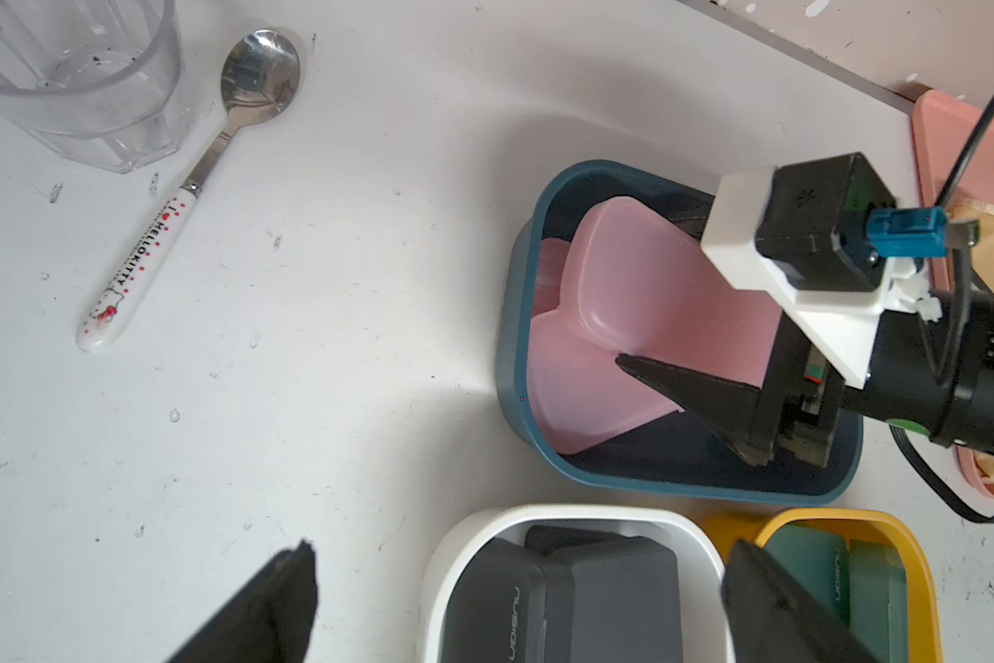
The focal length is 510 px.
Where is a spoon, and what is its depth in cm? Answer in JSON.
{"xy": [260, 70], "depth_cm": 27.4}
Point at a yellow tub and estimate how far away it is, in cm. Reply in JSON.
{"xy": [855, 524], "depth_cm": 32.9}
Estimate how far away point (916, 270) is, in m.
0.15
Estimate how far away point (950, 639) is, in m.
0.42
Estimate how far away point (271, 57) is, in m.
0.28
